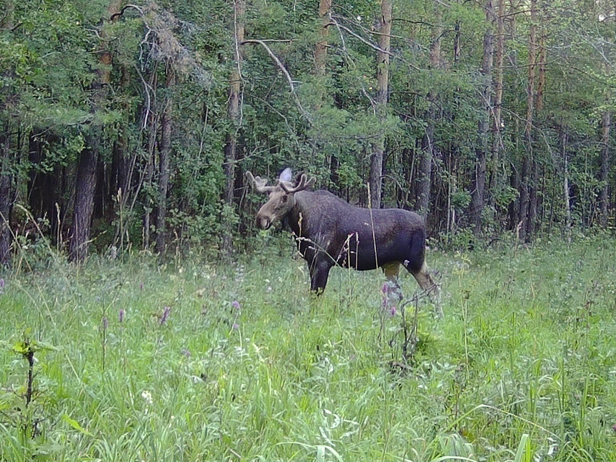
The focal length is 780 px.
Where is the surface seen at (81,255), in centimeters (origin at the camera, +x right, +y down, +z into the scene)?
(-376, 41, 1296)

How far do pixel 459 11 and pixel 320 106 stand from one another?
455cm

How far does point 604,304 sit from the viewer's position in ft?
24.8

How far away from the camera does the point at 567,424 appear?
359cm

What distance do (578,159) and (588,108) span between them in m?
8.52

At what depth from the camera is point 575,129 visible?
102 ft

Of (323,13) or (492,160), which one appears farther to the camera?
(492,160)

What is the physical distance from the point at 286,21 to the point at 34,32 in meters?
8.50

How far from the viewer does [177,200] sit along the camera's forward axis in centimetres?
1885

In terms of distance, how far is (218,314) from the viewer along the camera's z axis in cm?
582

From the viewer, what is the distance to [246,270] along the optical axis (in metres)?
11.8

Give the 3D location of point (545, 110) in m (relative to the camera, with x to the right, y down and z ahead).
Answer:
(9.63, -4.91, 31.21)

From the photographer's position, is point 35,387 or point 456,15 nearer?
point 35,387

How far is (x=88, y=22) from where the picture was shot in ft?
47.9

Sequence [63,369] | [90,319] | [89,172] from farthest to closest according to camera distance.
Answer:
[89,172]
[90,319]
[63,369]

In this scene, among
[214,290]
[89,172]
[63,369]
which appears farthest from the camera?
[89,172]

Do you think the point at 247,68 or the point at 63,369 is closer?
the point at 63,369

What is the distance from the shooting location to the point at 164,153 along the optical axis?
1740cm

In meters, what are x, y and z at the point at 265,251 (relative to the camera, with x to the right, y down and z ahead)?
(-0.85, 0.42, 15.52)

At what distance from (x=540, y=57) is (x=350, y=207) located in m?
21.9

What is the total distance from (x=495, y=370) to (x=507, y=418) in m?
1.05

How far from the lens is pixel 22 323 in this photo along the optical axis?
18.0 feet

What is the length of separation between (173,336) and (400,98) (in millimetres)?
21795
